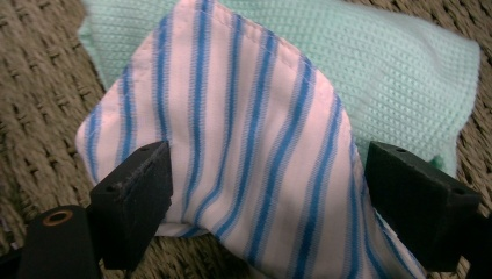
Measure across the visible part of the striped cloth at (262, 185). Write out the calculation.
Physical span ≈ 6.3 cm
Edge pixels: (218, 239), (337, 96)
Span in the image = √((337 − 218)² + (239 − 96)²) = 186 px
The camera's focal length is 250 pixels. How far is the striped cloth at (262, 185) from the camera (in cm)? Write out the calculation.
Distance from the camera = focal length × physical span ÷ span in the image = 250 × 6.3 ÷ 186 = 8.5 cm
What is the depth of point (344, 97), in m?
0.101
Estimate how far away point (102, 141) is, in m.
0.088
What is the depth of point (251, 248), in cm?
8.4
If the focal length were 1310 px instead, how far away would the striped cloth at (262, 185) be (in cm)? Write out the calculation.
Distance from the camera = focal length × physical span ÷ span in the image = 1310 × 6.3 ÷ 186 = 44.4 cm
